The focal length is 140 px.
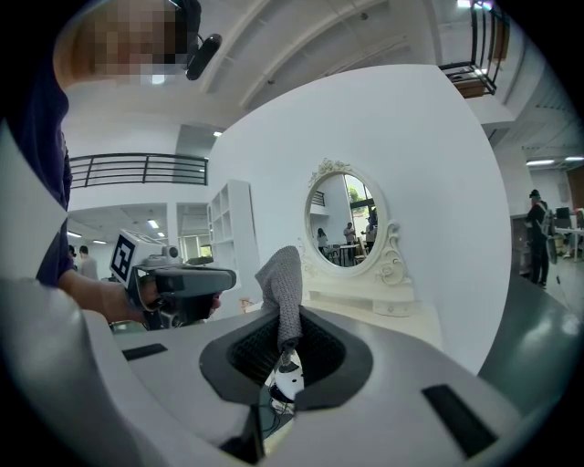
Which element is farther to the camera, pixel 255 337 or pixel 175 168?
pixel 175 168

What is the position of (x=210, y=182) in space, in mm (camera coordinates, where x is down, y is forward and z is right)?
(-1169, 2638, -1799)

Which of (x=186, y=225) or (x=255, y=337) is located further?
(x=186, y=225)

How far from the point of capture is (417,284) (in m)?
0.496

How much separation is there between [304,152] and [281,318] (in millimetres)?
1049

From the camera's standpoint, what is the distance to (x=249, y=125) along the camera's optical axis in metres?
1.451

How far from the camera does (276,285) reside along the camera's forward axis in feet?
0.357

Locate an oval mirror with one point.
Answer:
(346,223)

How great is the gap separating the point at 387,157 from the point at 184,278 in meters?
0.846

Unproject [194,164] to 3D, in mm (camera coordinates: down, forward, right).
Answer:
(-1751, 2721, -2386)

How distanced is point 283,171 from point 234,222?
0.681 metres

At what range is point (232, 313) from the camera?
1.147 meters

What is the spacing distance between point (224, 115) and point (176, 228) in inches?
144.78

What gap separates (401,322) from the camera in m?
0.420

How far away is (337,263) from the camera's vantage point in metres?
0.811

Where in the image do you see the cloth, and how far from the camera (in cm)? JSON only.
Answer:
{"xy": [284, 278], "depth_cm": 11.1}

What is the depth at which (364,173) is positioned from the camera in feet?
2.088

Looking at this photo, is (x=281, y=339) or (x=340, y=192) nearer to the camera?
(x=281, y=339)

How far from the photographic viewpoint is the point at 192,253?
3.346m
